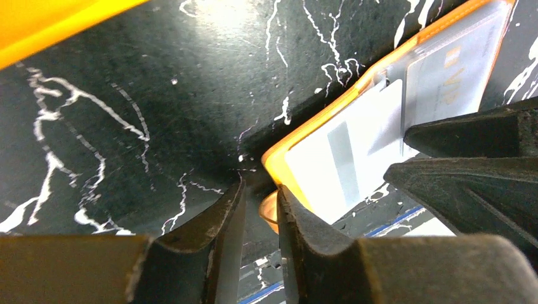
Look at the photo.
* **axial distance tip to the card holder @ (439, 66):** 1.9 inches
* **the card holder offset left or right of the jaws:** 3.8 inches to the right
